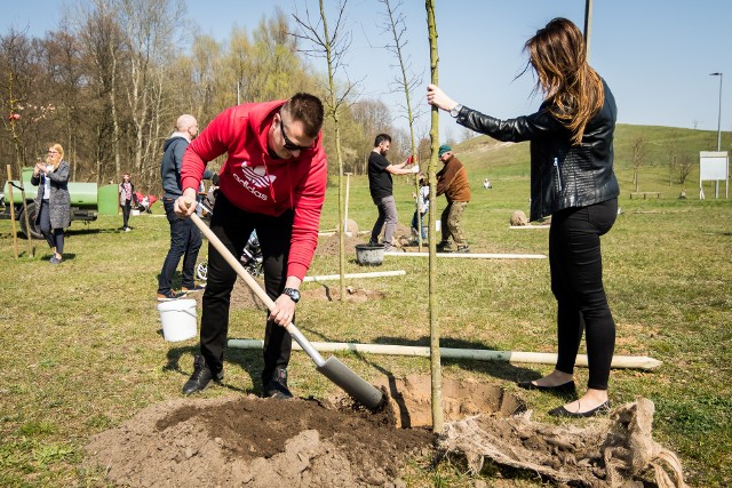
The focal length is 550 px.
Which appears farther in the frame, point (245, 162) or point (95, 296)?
point (95, 296)

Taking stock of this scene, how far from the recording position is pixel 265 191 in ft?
11.3

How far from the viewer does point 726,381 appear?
157 inches

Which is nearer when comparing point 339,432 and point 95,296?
point 339,432

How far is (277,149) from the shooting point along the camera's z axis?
10.5 ft

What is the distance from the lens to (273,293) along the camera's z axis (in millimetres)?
3818

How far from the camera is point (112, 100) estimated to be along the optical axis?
34.6 m

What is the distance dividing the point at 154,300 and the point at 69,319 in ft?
4.08

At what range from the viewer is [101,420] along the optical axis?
11.4ft

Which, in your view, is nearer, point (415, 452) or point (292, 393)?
point (415, 452)

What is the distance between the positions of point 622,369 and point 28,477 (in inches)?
160

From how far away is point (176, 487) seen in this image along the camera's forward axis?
8.43 ft

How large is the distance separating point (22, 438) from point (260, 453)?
5.14ft

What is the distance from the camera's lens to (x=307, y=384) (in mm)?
4125

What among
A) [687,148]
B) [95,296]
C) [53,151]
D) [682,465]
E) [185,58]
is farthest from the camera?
[687,148]

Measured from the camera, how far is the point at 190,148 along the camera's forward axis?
12.0ft

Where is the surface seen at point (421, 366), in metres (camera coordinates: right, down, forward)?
(0.45, 0.99, 4.41)

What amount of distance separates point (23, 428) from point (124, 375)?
3.40 ft

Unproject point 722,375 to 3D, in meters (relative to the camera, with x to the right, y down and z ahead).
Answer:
(2.69, 0.99, 4.12)

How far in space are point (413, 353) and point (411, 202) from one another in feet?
99.7

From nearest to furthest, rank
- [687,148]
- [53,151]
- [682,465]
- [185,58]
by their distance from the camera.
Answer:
[682,465], [53,151], [185,58], [687,148]

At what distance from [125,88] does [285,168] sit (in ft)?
125

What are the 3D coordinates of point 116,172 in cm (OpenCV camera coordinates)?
(-1688, -487, 3681)
